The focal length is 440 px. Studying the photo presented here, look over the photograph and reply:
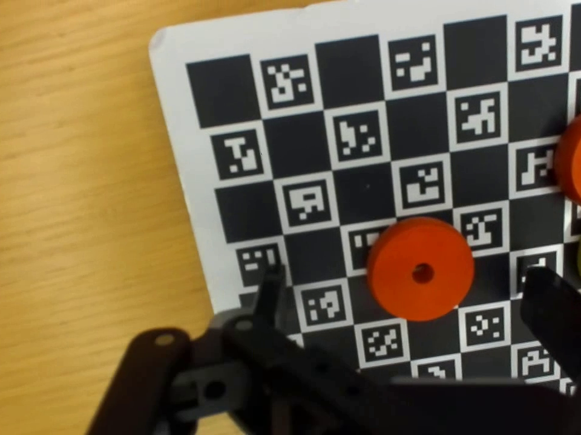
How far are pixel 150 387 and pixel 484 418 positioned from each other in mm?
67

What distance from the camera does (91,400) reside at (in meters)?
0.191

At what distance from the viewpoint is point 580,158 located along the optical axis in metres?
0.135

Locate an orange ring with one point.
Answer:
(420, 299)

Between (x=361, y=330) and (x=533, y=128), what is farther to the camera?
(x=361, y=330)

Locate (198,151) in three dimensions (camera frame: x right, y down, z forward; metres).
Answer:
(-0.030, -0.022, 0.147)

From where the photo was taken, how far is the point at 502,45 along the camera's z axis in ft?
0.444

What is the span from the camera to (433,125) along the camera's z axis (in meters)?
0.143

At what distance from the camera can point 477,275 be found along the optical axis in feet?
0.524

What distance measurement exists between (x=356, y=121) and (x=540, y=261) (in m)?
0.086

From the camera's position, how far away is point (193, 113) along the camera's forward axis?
0.144 metres

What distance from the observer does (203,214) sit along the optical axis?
154 millimetres

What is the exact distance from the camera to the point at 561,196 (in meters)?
0.150

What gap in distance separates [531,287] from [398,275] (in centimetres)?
4.6

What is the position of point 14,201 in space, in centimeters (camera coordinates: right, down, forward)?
(-10.1, -0.6, 17.1)

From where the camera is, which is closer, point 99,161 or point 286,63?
point 286,63

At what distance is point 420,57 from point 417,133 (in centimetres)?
2.4

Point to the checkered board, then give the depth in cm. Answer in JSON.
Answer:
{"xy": [196, 151], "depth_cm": 14.7}
